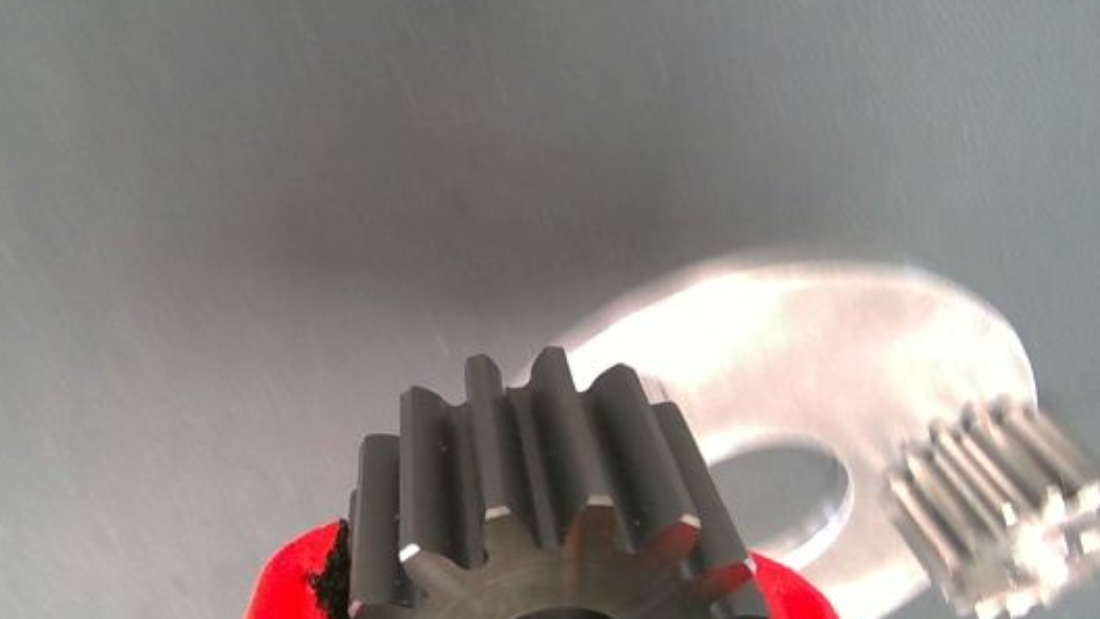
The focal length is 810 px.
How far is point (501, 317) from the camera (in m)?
0.155
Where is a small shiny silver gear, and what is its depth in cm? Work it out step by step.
Pixel: (557, 603)
Edge pixels: (353, 563), (753, 563)
Span in the image = 753 − 353 = 400 px
Actual span ≈ 3.7 cm
Distance from the camera = focal length × actual span / span in the image = 810 × 3.7 / 400 = 7.5 cm
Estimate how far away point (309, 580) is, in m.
0.080
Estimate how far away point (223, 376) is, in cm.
15.6
